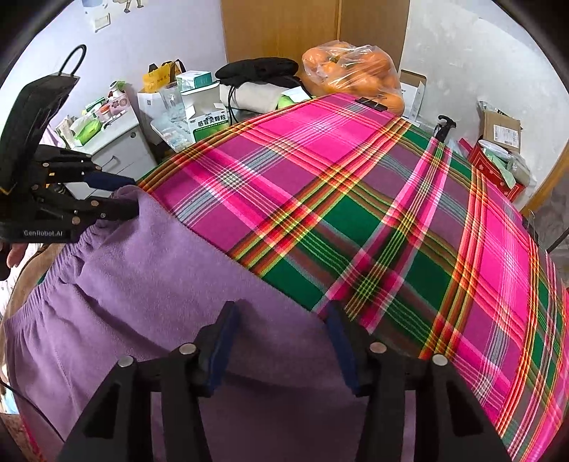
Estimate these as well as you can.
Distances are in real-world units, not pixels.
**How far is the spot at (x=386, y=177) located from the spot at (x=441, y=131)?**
Around 1.035 metres.

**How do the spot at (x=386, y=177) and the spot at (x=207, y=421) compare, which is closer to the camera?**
The spot at (x=207, y=421).

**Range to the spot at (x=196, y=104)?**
Around 0.373 metres.

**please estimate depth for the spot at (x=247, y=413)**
Around 0.089 metres.

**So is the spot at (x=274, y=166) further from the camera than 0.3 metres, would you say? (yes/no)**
No.

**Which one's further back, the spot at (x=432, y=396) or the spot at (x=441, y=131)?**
The spot at (x=441, y=131).

